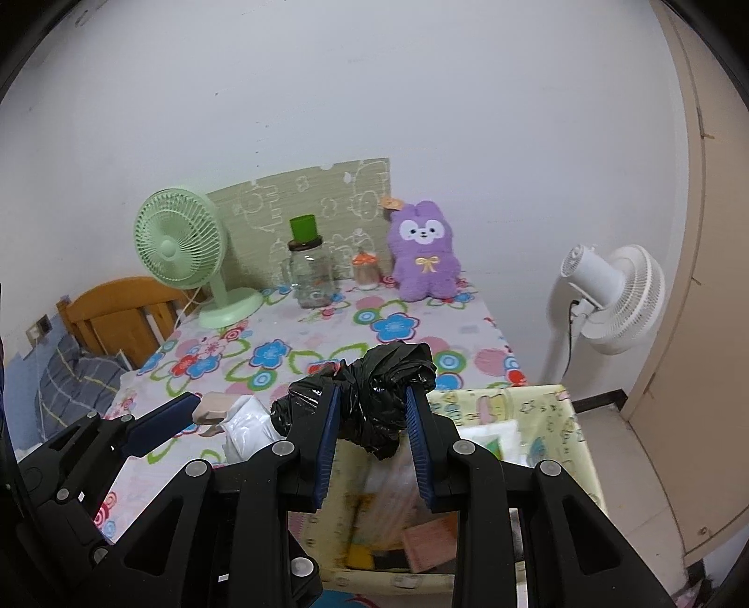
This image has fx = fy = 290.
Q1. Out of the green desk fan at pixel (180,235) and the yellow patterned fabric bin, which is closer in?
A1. That would be the yellow patterned fabric bin.

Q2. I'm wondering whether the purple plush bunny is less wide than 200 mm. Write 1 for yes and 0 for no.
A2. 1

